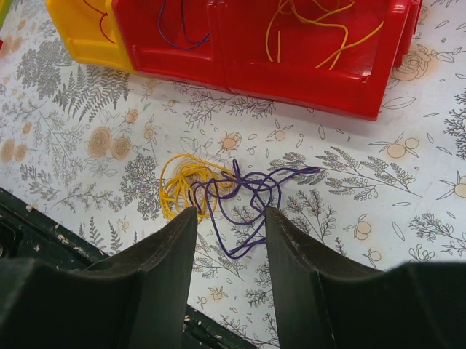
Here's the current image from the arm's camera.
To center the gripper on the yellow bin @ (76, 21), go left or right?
left
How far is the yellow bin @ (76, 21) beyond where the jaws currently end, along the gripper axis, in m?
0.280
